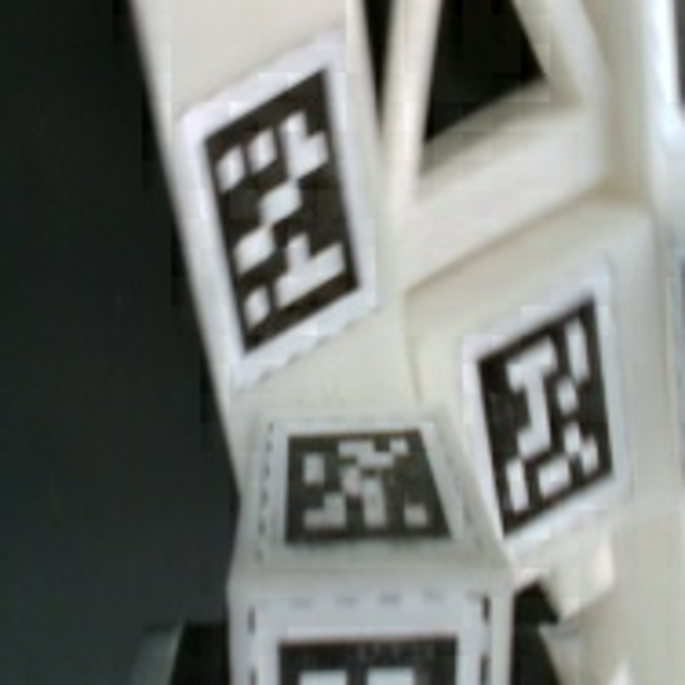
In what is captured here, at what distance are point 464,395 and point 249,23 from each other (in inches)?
2.29

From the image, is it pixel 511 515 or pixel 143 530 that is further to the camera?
pixel 143 530

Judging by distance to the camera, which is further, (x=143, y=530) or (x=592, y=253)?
(x=143, y=530)

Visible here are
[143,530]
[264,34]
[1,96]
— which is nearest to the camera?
[264,34]

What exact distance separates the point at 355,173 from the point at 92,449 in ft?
0.400

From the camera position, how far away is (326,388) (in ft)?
0.377

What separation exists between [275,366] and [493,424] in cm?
4.5

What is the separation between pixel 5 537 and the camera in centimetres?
19.1

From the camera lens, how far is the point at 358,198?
0.363 feet

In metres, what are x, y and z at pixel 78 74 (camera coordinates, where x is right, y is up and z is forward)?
(-0.078, 0.045, 0.170)

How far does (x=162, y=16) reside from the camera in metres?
0.104

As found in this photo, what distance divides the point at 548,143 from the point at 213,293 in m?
0.071

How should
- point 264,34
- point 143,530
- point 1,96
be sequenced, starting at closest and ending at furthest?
point 264,34, point 1,96, point 143,530

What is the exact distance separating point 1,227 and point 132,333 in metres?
0.043

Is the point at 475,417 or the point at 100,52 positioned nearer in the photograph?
the point at 475,417

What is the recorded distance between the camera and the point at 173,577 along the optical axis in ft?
0.651

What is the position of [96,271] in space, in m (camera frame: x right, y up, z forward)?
(-0.077, 0.013, 0.179)

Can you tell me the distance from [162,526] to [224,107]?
11.4 cm

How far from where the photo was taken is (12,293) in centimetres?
17.8

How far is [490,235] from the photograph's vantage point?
0.402ft

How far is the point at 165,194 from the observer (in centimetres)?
17.7

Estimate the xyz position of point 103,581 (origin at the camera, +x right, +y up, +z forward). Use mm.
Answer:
(-83, -46, 196)

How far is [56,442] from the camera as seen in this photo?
0.187 metres
